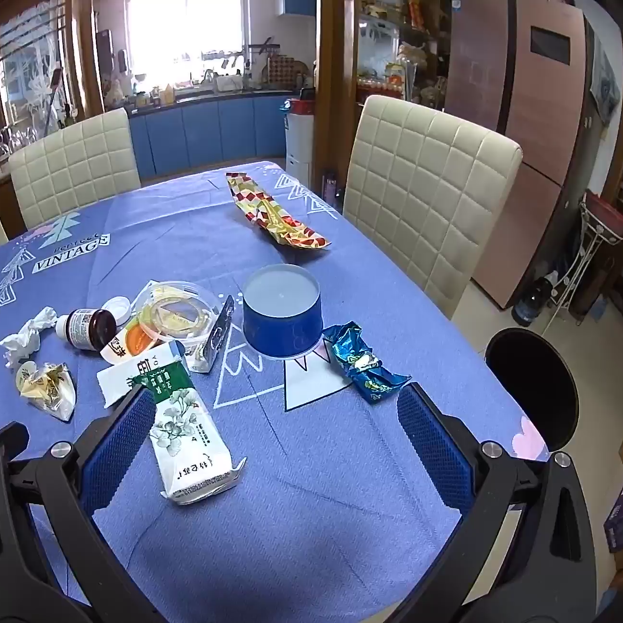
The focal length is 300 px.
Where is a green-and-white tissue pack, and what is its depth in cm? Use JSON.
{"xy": [181, 432], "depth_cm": 19.0}
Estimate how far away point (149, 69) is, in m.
2.189
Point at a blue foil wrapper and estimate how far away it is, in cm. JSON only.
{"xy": [365, 367], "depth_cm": 23.6}
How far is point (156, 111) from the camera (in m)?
2.257
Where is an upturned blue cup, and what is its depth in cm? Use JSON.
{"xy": [282, 319], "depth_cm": 24.6}
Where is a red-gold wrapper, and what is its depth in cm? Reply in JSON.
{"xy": [277, 218], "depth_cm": 42.3}
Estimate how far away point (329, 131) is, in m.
1.771
